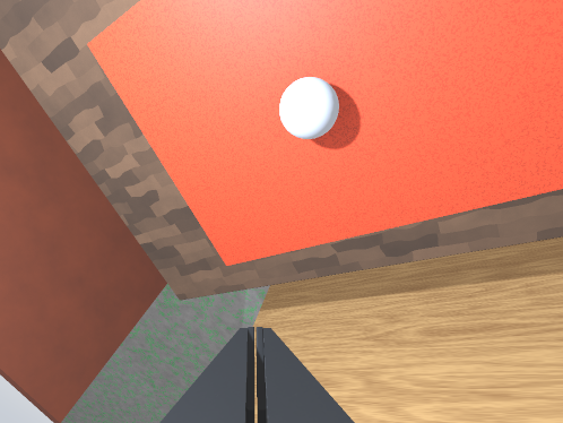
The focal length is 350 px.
### Please tell me the depth of the ball @ (309, 108) as seen from the camera.
0.376 metres

### Could you estimate how far pixel (509, 397) is from the camera?
0.544 metres

### What's the depth of pixel (67, 351) in this frame?
0.575 metres

### Given pixel (33, 88) and pixel (560, 187), return the one farther from the camera.
Pixel (33, 88)

